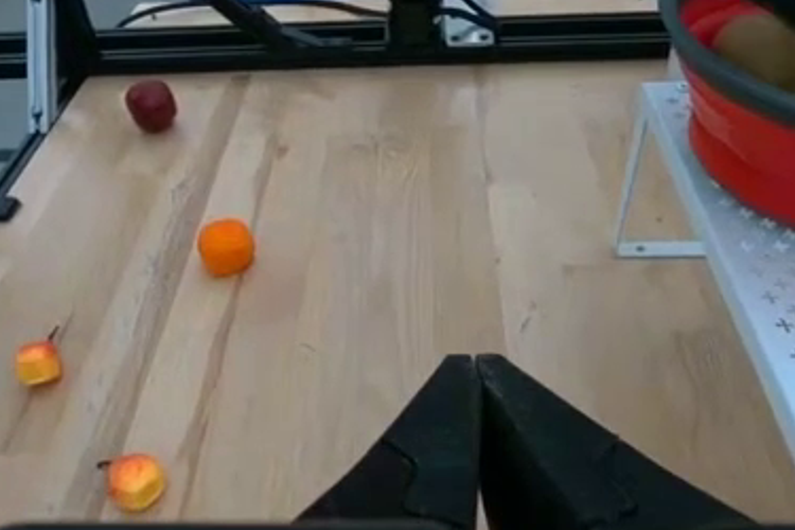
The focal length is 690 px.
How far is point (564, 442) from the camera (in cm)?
7.4
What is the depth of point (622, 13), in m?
0.769
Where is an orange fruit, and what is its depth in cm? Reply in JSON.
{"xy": [223, 238], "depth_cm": 50.0}
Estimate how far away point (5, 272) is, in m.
0.521
